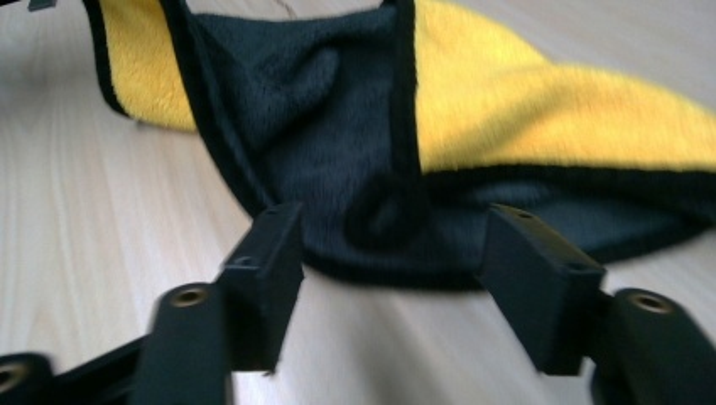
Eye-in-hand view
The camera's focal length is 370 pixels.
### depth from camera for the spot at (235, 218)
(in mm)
179

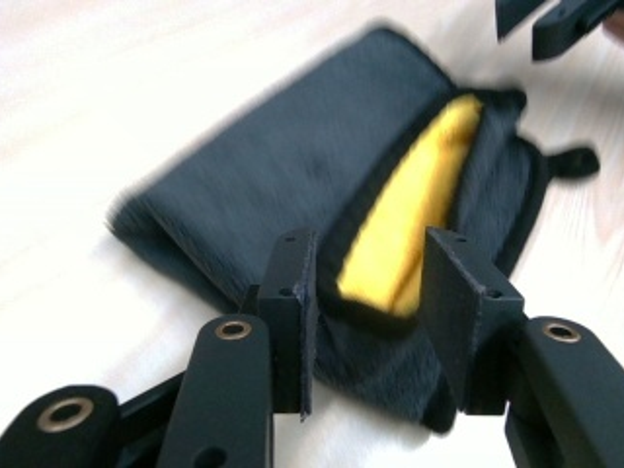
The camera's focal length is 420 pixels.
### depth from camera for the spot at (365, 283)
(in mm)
162

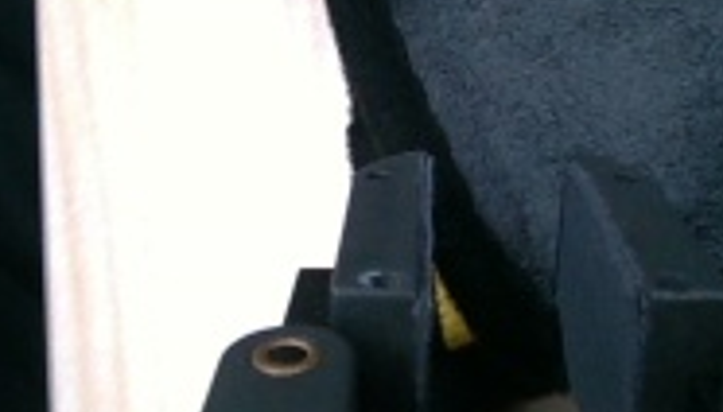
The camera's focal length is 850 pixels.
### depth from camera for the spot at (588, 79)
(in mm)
119

